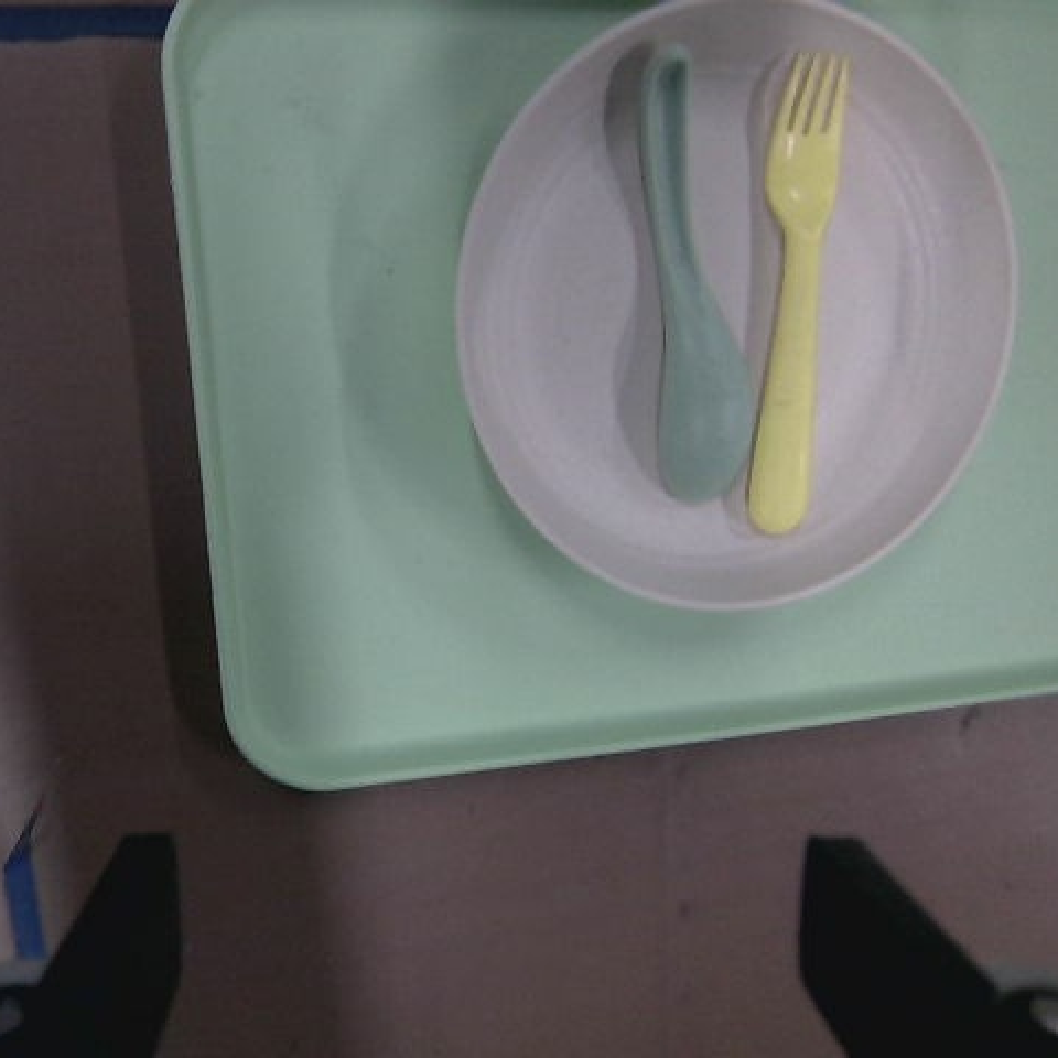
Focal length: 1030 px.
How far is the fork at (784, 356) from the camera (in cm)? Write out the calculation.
Actual size ≈ 16.2 cm
Edges: (768, 531), (814, 53)
Apparent size = √((814 - 768)² + (531 - 53)²) = 480 px
Depth = focal length · actual size / apparent size = 1030 · 16.2 / 480 = 34.8 cm
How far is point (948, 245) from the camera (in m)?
0.37
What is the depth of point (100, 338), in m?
0.32
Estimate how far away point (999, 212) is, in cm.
35.8
